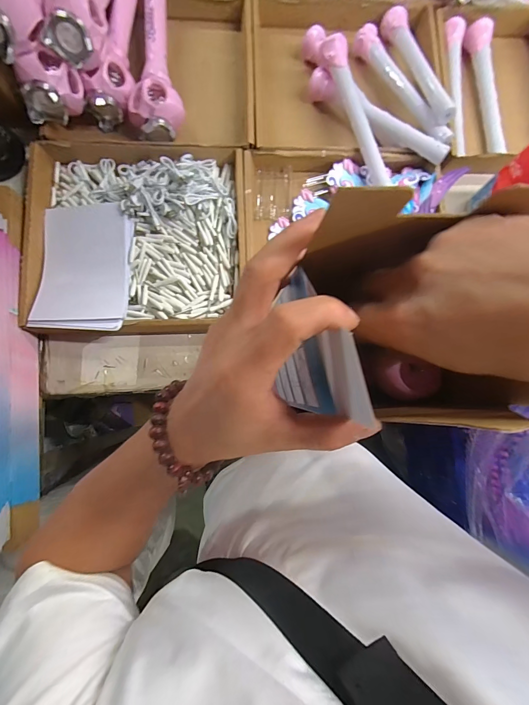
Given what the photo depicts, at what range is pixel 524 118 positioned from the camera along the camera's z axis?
755 millimetres

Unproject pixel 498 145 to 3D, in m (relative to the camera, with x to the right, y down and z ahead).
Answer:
(0.495, -0.438, 0.687)

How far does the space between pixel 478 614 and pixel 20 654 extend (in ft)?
0.859

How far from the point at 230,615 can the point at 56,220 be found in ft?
2.233

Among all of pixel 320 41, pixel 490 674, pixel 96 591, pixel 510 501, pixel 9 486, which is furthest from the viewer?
pixel 320 41

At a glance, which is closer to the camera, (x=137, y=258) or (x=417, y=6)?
(x=137, y=258)

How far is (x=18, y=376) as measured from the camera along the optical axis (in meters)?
0.527

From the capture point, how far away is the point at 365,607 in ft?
0.605

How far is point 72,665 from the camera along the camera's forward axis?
0.184 m

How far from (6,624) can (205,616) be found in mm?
134

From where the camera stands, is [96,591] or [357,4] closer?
[96,591]

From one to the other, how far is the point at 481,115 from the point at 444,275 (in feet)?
2.803

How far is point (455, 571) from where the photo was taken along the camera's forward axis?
203 mm

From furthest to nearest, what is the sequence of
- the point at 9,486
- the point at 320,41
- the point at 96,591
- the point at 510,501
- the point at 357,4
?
the point at 357,4, the point at 320,41, the point at 510,501, the point at 9,486, the point at 96,591

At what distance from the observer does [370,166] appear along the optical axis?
62.1 centimetres

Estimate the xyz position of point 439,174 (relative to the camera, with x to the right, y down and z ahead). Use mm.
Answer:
(343, -348, 636)

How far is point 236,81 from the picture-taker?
695mm

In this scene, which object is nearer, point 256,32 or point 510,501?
point 510,501

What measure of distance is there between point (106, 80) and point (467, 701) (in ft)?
2.878

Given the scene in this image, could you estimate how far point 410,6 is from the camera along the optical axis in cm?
72.3

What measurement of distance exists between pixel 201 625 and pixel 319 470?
179 mm

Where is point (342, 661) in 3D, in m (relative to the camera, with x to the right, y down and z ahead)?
(0.038, 0.150, 0.158)

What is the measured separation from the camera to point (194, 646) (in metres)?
0.171
